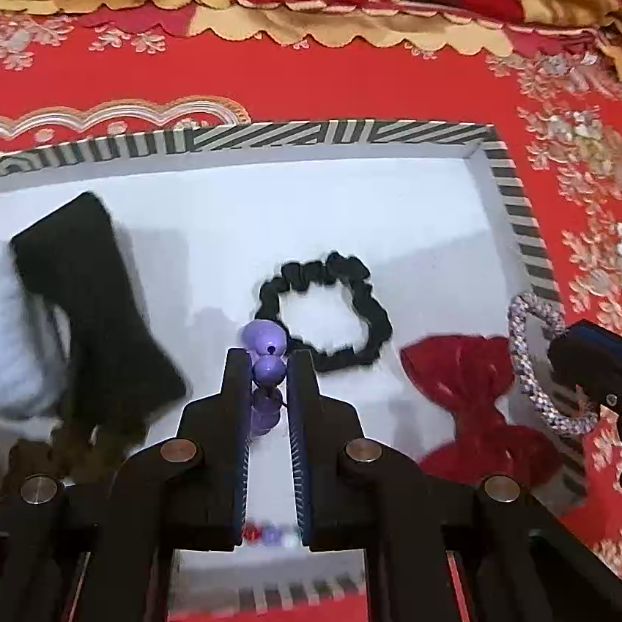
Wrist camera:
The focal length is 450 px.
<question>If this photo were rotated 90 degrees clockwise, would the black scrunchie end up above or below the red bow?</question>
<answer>above</answer>
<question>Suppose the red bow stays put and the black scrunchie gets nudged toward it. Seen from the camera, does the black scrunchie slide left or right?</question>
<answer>right</answer>
